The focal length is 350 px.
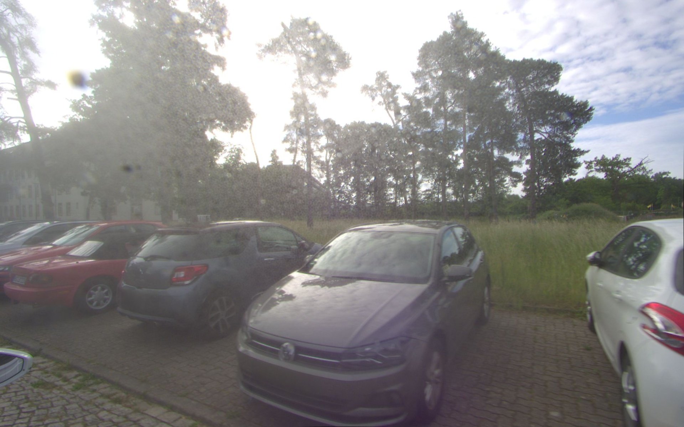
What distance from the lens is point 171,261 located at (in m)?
4.31

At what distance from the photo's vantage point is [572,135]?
4029 centimetres

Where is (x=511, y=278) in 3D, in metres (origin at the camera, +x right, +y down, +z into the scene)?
(3.18, 1.05, 6.58)

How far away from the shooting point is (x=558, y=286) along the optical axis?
5736 mm

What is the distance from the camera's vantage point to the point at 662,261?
233 cm

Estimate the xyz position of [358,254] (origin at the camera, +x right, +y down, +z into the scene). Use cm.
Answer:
(21, 45, 472)

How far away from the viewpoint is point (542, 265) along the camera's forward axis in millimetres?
7754

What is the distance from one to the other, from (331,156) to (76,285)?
5101 cm

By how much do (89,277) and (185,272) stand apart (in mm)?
2655

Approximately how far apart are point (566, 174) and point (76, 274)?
150 feet

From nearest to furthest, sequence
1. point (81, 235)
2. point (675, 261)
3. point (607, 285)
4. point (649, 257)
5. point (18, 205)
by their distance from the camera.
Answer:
point (675, 261) → point (649, 257) → point (607, 285) → point (81, 235) → point (18, 205)

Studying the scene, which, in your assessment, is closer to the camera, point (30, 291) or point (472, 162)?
point (30, 291)

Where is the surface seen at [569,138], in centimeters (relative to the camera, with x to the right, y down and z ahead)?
(2580, -890, 3970)

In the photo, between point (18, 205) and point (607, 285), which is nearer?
point (607, 285)

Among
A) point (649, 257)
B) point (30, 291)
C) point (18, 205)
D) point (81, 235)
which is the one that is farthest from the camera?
point (18, 205)

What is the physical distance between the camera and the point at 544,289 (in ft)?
19.1

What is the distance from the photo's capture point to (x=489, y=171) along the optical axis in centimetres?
4751

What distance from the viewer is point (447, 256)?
11.5ft

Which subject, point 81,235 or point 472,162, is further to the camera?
point 472,162

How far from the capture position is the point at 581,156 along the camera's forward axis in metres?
38.8

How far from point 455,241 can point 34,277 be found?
609 centimetres

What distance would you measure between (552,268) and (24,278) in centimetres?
911

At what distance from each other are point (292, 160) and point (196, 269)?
59.6 metres
